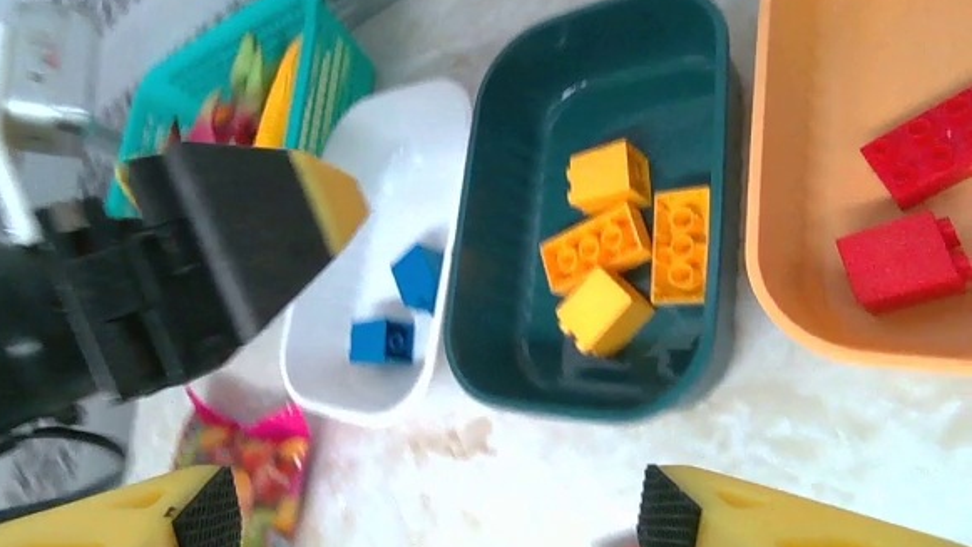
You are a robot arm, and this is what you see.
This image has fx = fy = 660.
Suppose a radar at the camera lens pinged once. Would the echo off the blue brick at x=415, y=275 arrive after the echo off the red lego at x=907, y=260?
yes
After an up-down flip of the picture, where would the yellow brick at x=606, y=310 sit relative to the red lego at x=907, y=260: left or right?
left
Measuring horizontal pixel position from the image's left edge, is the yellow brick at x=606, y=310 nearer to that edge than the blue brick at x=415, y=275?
no
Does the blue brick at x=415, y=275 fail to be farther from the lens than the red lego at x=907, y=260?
no
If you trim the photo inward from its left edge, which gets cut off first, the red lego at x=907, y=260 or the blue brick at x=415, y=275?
the blue brick
